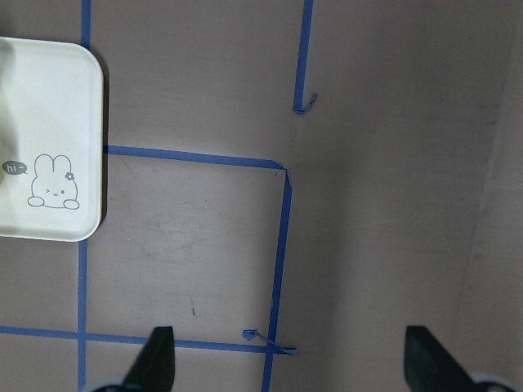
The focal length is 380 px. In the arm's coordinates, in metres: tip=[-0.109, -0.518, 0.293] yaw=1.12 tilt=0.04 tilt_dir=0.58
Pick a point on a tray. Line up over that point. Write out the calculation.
Tray: pixel (51, 81)
Where the gripper would land: (267, 212)
Error right in the image ≈ -0.239 m
Error up in the image ≈ 0.156 m
Image right, in the arm's axes = (cos(yaw), sin(yaw)) = (cos(1.12), sin(1.12)) = (0.436, 0.900)
Image up, in the arm's axes = (-sin(yaw), cos(yaw)) = (-0.900, 0.436)
Move = error right × image right + error up × image up = -0.239 × (0.436, 0.900) + 0.156 × (-0.900, 0.436) = (-0.245, -0.147) m
New position = tip + move = (-0.109, -0.518) + (-0.245, -0.147) = (-0.354, -0.665) m
Distance to move = √((-0.245)² + (-0.147)²) = 0.286 m
Lined up already (within 0.02 m)? 0.286 ≥ 0.02, so no
